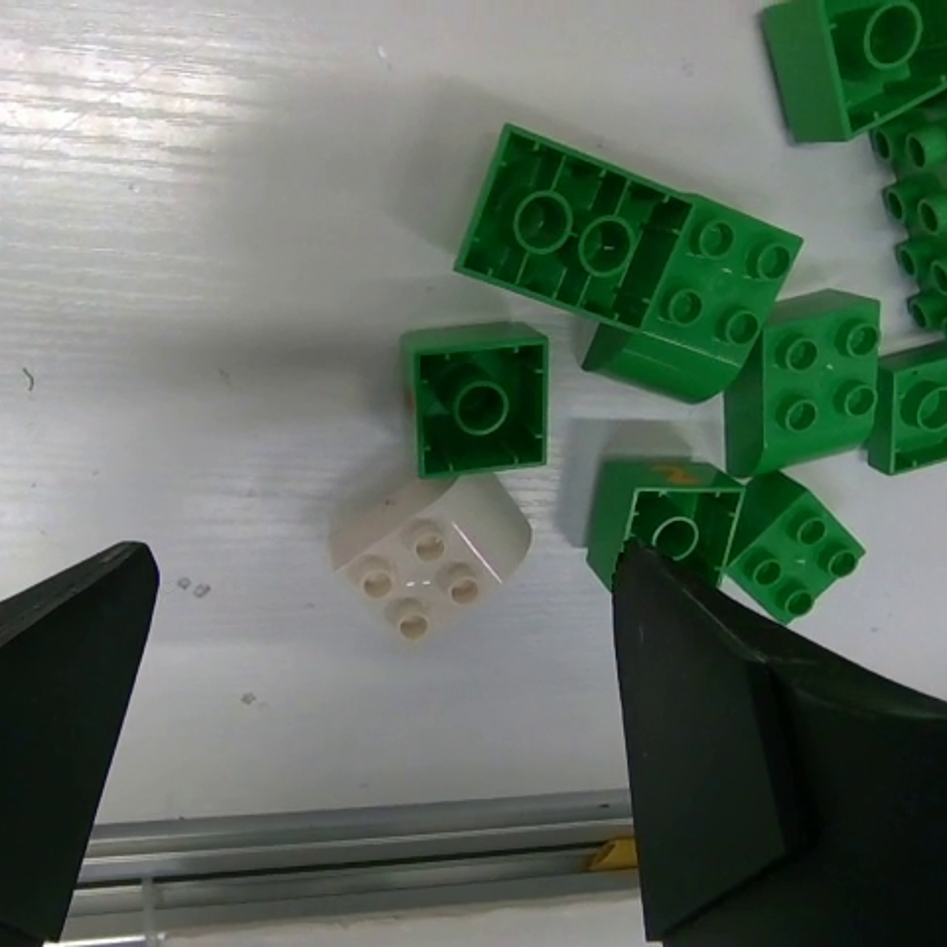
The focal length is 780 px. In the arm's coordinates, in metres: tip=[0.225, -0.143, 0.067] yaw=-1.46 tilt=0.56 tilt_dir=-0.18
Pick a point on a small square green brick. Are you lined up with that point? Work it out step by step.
Small square green brick: at (476, 401)
Going straight down, the gripper lands at: (328, 468)
Offset right in the picture ~ 0.034 m
Offset up in the picture ~ 0.020 m
Picture right, in the arm's axes = (cos(yaw), sin(yaw)) = (cos(-1.46), sin(-1.46)) = (0.111, -0.994)
Picture up, in the arm's axes = (-sin(yaw), cos(yaw)) = (0.994, 0.111)
Move = offset right * picture right + offset up * picture up = 0.034 * (0.111, -0.994) + 0.020 * (0.994, 0.111) = (0.024, -0.032) m
Target = tip + move = (0.225, -0.143) + (0.024, -0.032) = (0.249, -0.175) m
Distance to move = sqrt(0.024**2 + (-0.032)**2) = 0.040 m
Lined up (within 0.02 m)? 0.040 >= 0.02, so no
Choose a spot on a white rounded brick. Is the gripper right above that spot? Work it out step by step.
White rounded brick: at (429, 557)
Going straight down, the gripper lands at: (328, 468)
Offset right in the picture ~ 0.023 m
Offset up in the picture ~ -0.019 m
Picture right, in the arm's axes = (cos(yaw), sin(yaw)) = (cos(-1.46), sin(-1.46)) = (0.111, -0.994)
Picture up, in the arm's axes = (-sin(yaw), cos(yaw)) = (0.994, 0.111)
Move = offset right * picture right + offset up * picture up = 0.023 * (0.111, -0.994) + (-0.019) * (0.994, 0.111) = (-0.016, -0.025) m
Target = tip + move = (0.225, -0.143) + (-0.016, -0.025) = (0.209, -0.168) m
Distance to move = sqrt((-0.016)**2 + (-0.025)**2) = 0.030 m
Lined up (within 0.02 m)? 0.030 >= 0.02, so no
